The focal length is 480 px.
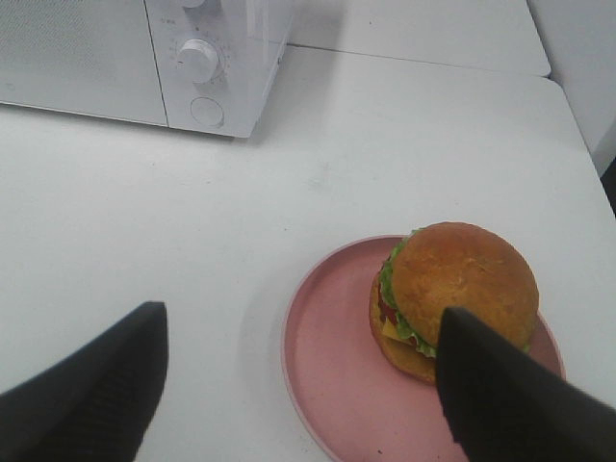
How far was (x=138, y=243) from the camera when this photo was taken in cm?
44.1

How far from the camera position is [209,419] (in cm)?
33.8

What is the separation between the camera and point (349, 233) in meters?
0.46

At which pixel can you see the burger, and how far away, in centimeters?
(452, 294), 28.9 centimeters

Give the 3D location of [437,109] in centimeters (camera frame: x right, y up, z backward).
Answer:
(16.1, 13.1, -60.4)

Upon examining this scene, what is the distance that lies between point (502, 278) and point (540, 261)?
0.19m

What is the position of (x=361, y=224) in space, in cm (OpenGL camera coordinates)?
(5.2, -1.1, -46.7)

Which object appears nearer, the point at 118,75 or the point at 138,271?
the point at 138,271

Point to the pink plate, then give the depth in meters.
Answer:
(327,376), 0.354 meters

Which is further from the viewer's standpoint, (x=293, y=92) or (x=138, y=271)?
(x=293, y=92)

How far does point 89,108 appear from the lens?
53.0 centimetres

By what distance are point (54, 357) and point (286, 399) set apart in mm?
177

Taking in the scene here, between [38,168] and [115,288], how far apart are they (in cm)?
18.4

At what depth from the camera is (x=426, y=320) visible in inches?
11.70

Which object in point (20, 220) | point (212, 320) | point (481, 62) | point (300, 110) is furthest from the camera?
point (481, 62)

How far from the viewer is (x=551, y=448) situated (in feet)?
0.24

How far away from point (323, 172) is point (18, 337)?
0.31 m

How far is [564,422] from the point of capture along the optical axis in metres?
0.07

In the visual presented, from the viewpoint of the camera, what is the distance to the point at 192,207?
47.3 cm
